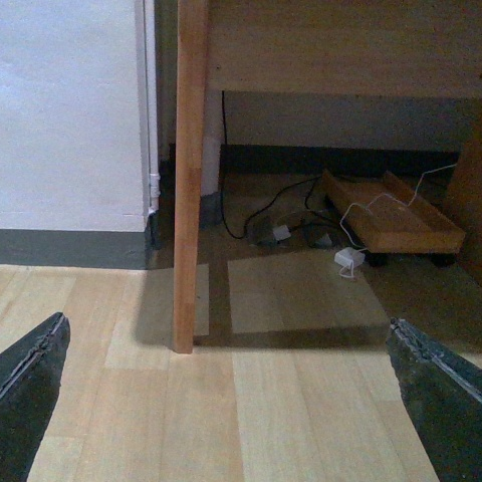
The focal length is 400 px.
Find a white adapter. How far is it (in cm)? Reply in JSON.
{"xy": [349, 258], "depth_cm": 108.5}
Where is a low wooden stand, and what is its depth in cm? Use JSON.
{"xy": [395, 228], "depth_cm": 108.5}
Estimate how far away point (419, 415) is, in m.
0.088
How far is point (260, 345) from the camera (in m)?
0.824
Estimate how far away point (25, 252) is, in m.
0.921
